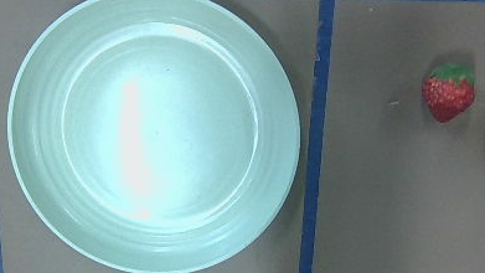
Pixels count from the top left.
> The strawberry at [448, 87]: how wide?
1.3 in
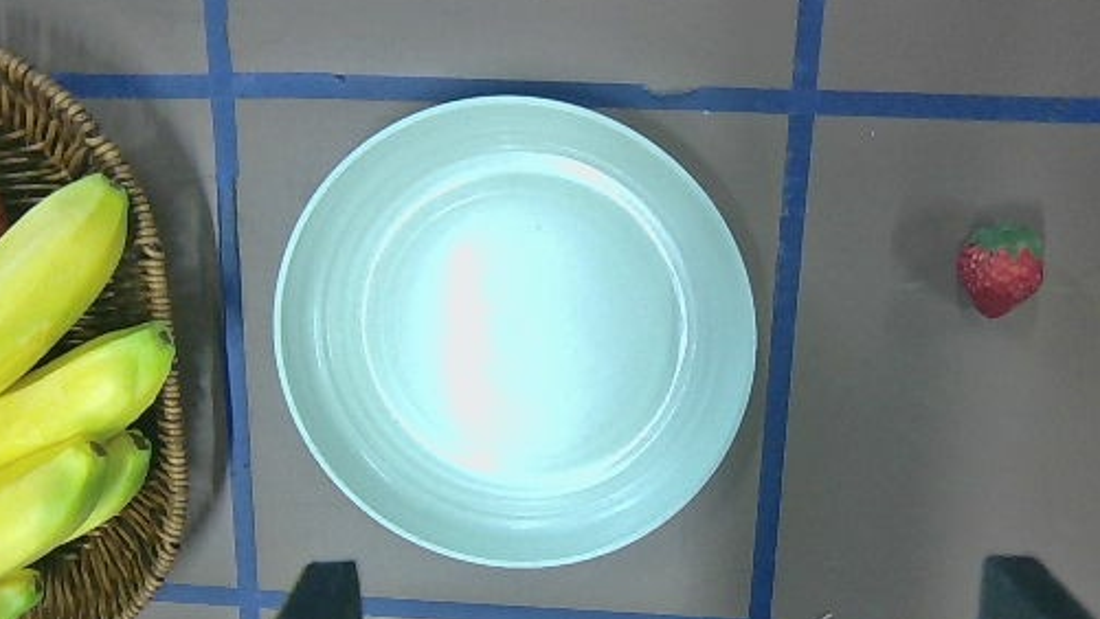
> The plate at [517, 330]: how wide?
7.7 in
